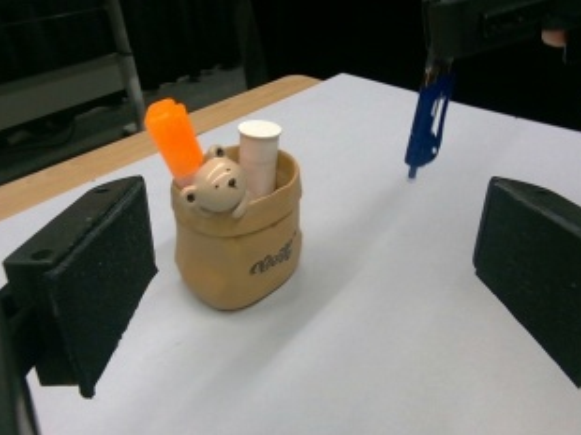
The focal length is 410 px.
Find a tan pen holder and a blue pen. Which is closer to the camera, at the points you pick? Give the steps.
Tan pen holder: at (237, 252), depth ≈ 23.1 cm
Blue pen: at (437, 83), depth ≈ 19.2 cm
Comparison: 19.2 < 23.1
Answer: blue pen
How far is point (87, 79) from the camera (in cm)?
165.6
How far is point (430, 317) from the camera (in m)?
0.25
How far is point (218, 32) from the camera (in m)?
2.48
